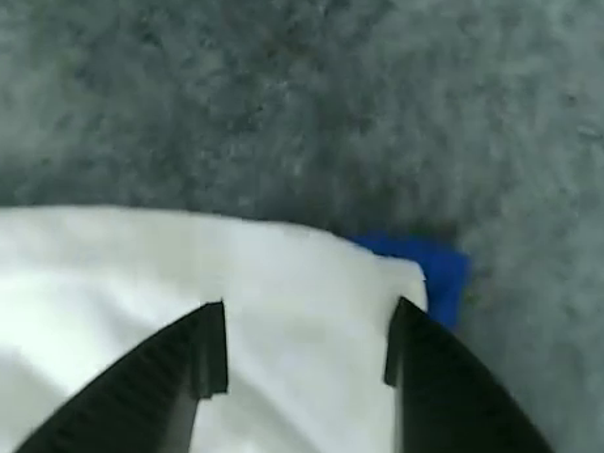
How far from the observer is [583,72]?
139 millimetres

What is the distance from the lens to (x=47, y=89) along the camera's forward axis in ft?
0.44

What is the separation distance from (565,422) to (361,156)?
9.7 cm

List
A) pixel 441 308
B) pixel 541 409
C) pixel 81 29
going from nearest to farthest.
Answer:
pixel 81 29
pixel 441 308
pixel 541 409

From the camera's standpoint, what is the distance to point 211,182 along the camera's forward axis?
0.466 feet

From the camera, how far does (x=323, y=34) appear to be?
0.435 feet

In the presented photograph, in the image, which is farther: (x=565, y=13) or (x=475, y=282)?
(x=475, y=282)

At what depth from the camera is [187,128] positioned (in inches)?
5.43

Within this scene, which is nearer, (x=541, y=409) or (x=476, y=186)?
(x=476, y=186)

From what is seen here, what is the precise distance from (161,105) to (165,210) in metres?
0.03

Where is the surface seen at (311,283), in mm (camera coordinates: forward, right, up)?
(137, 2, -13)

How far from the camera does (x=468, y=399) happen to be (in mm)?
100

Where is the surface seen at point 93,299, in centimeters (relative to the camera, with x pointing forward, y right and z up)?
(13.7, -4.9, -1.7)

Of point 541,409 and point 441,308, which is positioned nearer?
point 441,308

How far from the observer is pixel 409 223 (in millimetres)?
149

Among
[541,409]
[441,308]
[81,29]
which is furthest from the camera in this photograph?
[541,409]

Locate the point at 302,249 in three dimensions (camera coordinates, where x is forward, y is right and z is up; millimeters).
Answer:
(136, 0, -5)

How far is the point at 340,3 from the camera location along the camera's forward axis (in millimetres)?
131

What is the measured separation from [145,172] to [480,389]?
0.09m

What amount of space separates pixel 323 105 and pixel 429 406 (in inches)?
2.82

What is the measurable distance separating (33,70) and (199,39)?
3.9cm

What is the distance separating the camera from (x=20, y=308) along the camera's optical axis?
137mm
